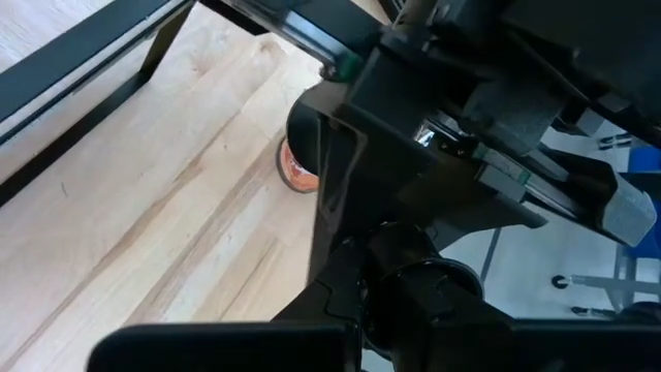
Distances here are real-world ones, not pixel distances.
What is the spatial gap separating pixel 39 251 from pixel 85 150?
0.271ft

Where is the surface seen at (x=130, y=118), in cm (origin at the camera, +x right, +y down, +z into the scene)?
(-17.6, -6.2, 28.9)

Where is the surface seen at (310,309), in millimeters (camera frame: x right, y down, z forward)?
(-4, 22, 62)

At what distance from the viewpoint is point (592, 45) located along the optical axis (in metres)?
0.07

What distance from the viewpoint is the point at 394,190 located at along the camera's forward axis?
106 mm

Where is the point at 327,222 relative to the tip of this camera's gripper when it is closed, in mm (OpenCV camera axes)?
(-12, -7, 8)

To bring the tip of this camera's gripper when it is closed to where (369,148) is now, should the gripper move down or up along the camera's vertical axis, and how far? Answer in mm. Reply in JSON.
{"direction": "up", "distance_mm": 31}

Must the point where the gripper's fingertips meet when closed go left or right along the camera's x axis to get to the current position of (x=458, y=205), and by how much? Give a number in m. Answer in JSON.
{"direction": "right", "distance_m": 0.035}

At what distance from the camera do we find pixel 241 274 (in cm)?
34.1

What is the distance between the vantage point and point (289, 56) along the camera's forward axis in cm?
39.8

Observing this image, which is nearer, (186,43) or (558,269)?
(186,43)

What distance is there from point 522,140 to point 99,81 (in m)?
0.32

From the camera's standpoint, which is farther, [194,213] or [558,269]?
[558,269]

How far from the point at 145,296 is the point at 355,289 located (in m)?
0.28

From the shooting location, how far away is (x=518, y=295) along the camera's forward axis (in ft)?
8.25

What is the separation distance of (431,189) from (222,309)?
278 millimetres

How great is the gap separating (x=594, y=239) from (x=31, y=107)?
455.6 centimetres

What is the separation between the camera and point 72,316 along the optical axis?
0.834ft

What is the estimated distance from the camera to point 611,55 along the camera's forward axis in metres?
0.07

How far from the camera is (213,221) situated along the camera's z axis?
1.073 ft

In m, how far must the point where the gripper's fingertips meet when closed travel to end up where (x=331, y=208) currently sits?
0.02

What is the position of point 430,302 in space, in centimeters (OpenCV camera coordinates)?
(1.9, 2.2, 6.4)

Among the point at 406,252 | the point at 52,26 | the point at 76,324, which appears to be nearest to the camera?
the point at 406,252

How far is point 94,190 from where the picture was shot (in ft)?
0.88

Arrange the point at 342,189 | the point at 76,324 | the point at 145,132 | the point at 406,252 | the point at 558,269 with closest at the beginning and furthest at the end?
the point at 406,252 < the point at 342,189 < the point at 76,324 < the point at 145,132 < the point at 558,269

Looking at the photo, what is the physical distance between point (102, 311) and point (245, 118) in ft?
0.71
